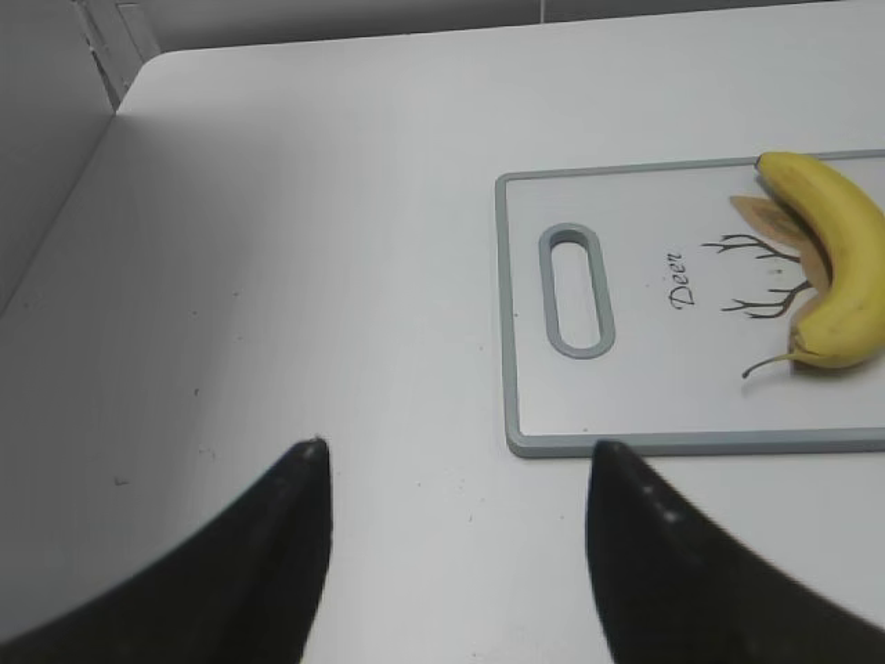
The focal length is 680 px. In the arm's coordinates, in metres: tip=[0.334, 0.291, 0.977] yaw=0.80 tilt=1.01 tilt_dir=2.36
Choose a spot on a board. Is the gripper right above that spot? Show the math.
Board: pixel (636, 401)
Going straight down, the gripper lands: below the image
Error right in the image ≈ 0.105 m
Error up in the image ≈ 0.139 m
Image right, in the arm's axes = (cos(yaw), sin(yaw)) = (cos(0.80), sin(0.80)) = (0.697, 0.717)
Image up, in the arm's axes = (-sin(yaw), cos(yaw)) = (-0.717, 0.697)
Move = error right · image right + error up · image up = 0.105 · (0.697, 0.717) + 0.139 · (-0.717, 0.697) = (-0.026, 0.172) m
Goal = tip + move = (0.334, 0.291) + (-0.026, 0.172) = (0.308, 0.463) m
Length of the move = √((-0.026)² + 0.172²) = 0.174 m
Lined up (within 0.02 m)? 0.174 ≥ 0.02, so no
